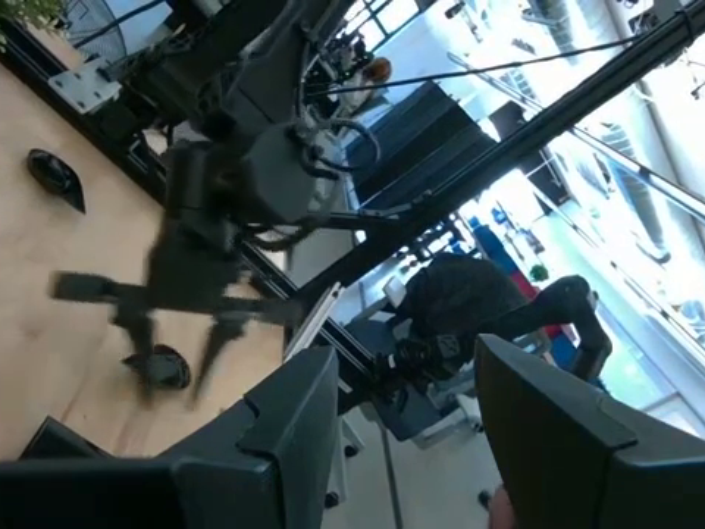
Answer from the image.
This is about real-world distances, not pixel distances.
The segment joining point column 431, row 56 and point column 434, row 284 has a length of 332 cm.
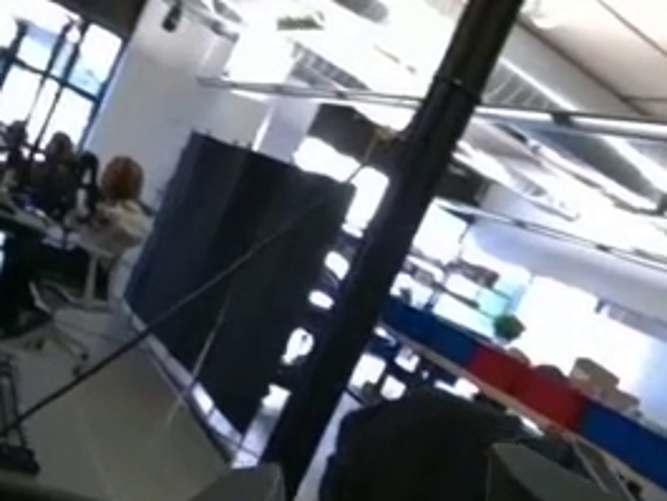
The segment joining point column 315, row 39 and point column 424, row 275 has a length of 165 cm.
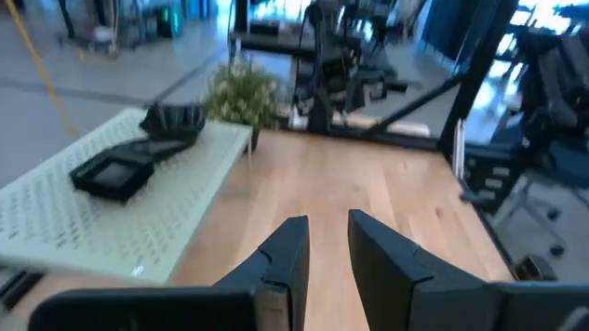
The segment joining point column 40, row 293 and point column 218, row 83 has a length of 44 cm.
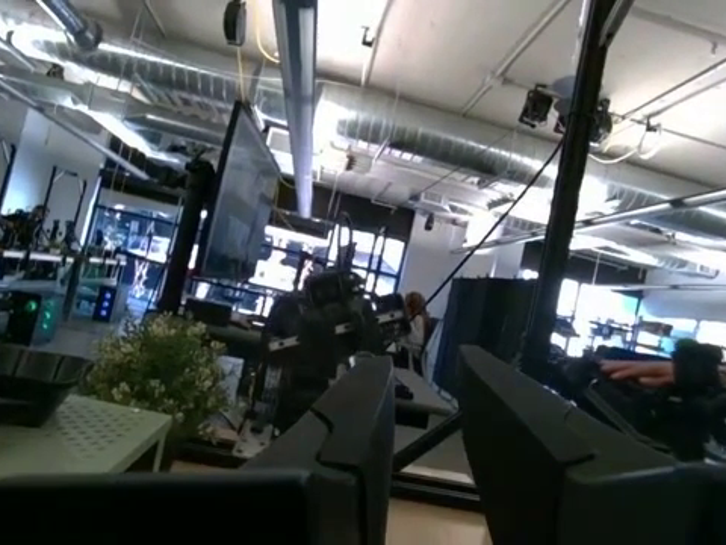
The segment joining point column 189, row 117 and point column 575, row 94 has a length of 451 cm.
